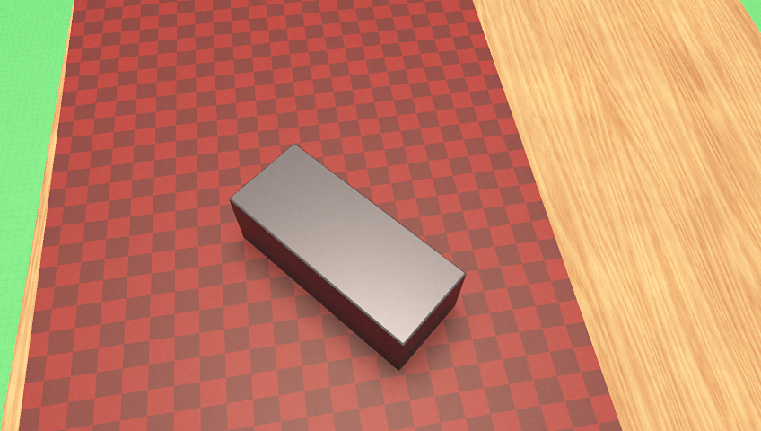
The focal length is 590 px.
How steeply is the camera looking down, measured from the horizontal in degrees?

60

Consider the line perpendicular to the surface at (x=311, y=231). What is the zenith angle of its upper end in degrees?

0

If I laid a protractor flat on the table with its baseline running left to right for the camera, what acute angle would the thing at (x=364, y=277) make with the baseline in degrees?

41

